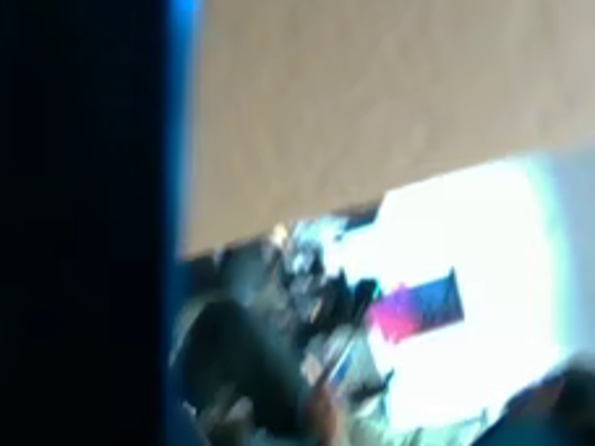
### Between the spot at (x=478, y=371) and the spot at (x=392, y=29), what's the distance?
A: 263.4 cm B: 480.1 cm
A: 263.4 cm

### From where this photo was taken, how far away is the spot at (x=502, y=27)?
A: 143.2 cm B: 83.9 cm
B: 83.9 cm

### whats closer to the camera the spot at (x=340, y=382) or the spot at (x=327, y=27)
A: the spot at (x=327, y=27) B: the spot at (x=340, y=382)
A: the spot at (x=327, y=27)

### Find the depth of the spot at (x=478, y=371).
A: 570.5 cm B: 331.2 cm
B: 331.2 cm

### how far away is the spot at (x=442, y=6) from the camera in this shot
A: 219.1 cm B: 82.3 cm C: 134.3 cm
B: 82.3 cm

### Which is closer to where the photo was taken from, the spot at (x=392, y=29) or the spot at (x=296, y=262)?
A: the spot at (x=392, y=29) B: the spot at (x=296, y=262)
A: the spot at (x=392, y=29)

